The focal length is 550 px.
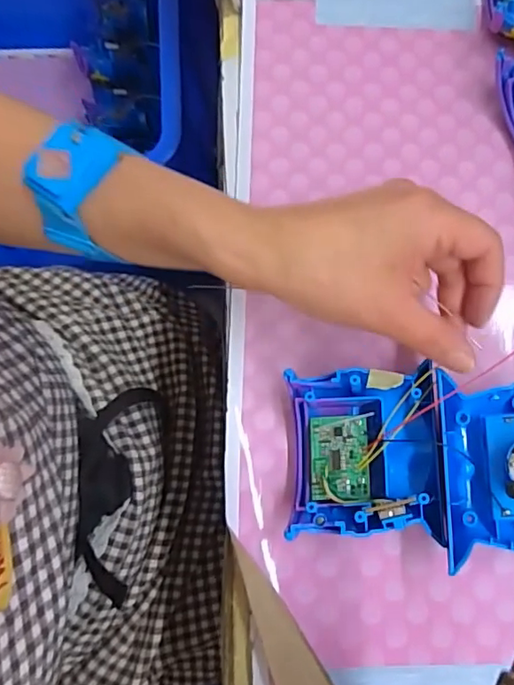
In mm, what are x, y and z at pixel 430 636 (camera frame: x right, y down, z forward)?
(94, 154, 268)

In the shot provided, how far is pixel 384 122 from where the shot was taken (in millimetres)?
344

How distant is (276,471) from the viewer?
0.30m

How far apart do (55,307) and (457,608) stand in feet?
1.16

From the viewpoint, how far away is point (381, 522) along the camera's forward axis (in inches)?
10.03

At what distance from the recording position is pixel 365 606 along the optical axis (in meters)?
0.28

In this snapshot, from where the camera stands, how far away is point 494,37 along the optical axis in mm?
341

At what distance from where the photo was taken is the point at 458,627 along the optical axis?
0.27 m

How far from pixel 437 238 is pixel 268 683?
0.24m

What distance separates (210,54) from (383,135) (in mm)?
292

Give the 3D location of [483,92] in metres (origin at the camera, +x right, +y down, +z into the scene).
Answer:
(0.153, -0.164, 0.337)

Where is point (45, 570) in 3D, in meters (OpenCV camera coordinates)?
(-0.089, 0.105, 0.272)

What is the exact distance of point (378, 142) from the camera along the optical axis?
34.2 cm

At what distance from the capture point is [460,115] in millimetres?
334

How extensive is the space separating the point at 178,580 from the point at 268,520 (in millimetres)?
187

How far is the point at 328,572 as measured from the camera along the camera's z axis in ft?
0.93
